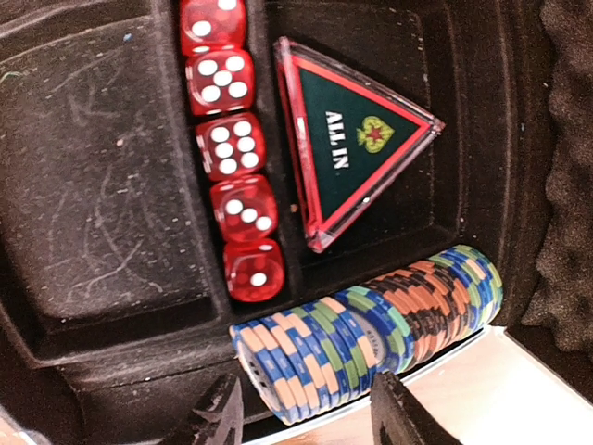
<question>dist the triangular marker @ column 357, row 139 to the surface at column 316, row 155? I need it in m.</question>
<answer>approximately 0.015m</answer>
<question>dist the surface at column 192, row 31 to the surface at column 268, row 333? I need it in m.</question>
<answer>approximately 0.086m</answer>
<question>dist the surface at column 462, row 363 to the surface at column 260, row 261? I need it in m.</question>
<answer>approximately 0.198m</answer>
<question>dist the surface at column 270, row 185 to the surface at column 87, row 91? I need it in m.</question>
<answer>approximately 0.062m</answer>
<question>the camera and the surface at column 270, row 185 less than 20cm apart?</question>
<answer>yes</answer>
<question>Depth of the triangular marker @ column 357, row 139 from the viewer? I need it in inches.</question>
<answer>approximately 3.9in</answer>
